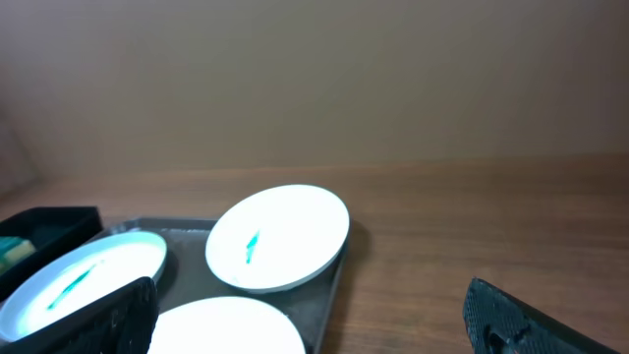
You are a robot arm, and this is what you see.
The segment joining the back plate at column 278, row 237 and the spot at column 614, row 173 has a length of 50 centimetres.
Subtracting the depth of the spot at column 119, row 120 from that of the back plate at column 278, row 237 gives -30 centimetres.
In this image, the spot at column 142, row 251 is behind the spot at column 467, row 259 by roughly 10 centimetres.
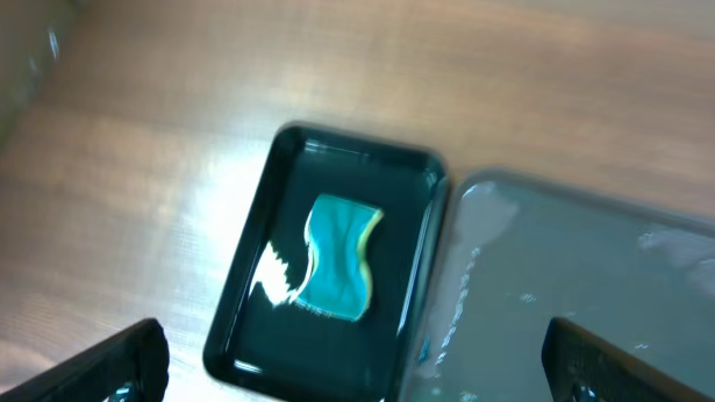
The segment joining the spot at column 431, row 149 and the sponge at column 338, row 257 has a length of 16 centimetres.
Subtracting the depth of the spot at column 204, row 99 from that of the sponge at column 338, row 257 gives -10 centimetres.
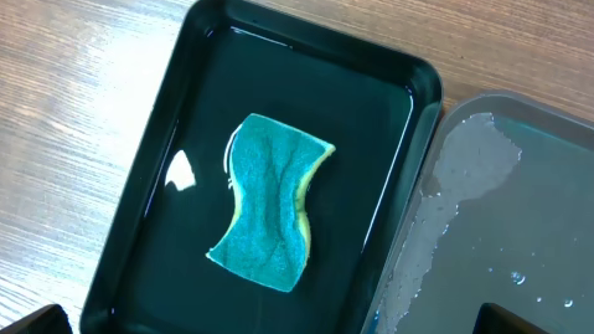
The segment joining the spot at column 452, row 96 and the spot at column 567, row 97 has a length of 9 centimetres.
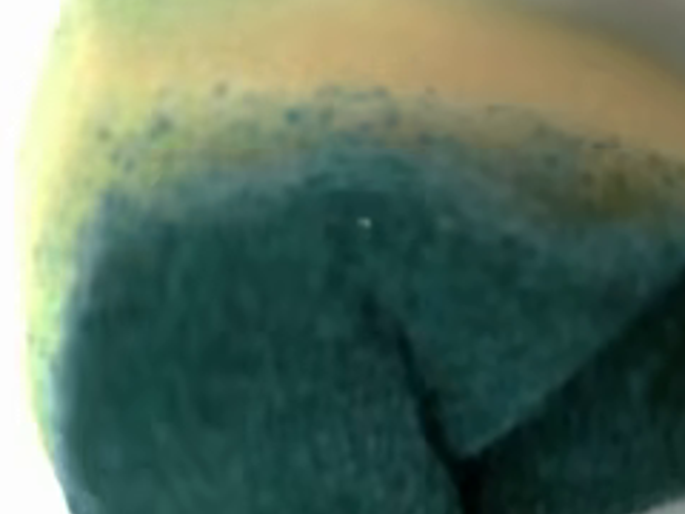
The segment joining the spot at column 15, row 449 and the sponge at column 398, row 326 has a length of 6 centimetres.
